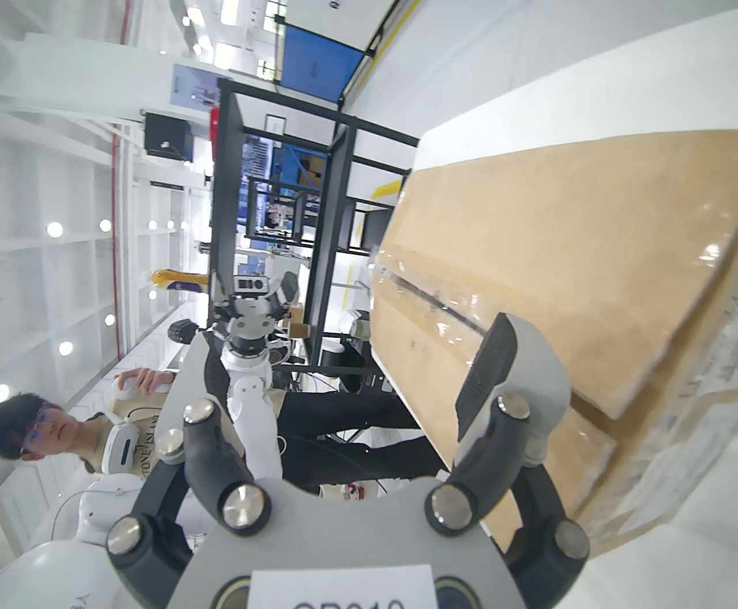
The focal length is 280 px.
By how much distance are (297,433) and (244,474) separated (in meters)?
0.948

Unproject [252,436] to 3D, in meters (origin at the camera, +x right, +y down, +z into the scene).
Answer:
(-0.207, 0.258, 0.512)

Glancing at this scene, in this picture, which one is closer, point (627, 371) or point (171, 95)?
point (627, 371)

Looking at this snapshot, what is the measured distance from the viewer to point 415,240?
0.313 metres

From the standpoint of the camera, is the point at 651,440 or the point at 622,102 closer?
the point at 651,440

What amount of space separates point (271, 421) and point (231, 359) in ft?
0.518

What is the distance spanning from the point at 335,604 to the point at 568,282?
16.7 cm

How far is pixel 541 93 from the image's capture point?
0.361 m

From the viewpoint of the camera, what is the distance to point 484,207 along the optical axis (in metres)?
0.215

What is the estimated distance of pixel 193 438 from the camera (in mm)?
68

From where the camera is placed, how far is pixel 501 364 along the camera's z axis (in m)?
0.082

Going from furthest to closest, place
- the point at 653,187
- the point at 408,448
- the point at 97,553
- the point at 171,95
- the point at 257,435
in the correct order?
the point at 171,95, the point at 408,448, the point at 257,435, the point at 97,553, the point at 653,187

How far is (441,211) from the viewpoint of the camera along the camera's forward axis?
26.9 cm

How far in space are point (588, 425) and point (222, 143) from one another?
85.5 cm

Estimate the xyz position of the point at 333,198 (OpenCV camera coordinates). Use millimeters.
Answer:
(-96, -313, 879)

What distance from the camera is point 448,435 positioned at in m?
0.228

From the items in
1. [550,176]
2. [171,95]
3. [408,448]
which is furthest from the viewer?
[171,95]

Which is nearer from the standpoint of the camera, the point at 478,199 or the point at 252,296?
the point at 478,199

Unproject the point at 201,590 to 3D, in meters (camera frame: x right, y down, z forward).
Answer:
(-0.027, 0.048, 0.042)

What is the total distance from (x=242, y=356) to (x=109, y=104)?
403.1 cm

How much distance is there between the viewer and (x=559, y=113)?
1.088 feet

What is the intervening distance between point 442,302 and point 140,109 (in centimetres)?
413.1

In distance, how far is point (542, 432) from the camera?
0.074 meters
